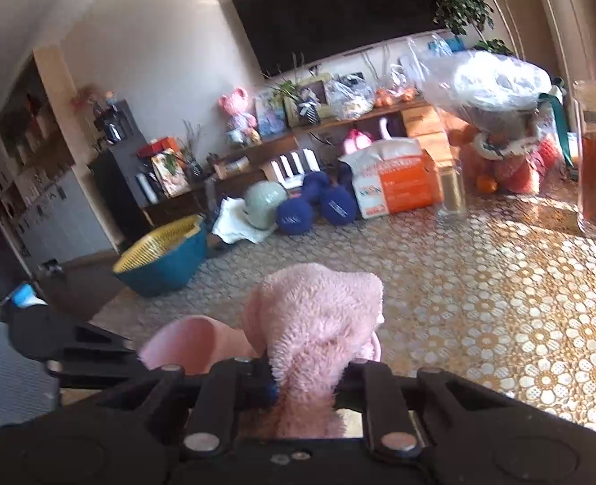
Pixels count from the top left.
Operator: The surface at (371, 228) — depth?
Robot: about 48.6 centimeters
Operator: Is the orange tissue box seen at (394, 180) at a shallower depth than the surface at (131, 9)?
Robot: yes
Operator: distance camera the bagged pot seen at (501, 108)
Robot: about 35.3 centimeters
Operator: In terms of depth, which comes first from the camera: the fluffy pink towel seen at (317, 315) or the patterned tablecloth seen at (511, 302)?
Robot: the fluffy pink towel
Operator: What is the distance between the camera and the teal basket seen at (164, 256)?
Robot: about 49.1 centimeters
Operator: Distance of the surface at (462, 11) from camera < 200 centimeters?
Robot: yes
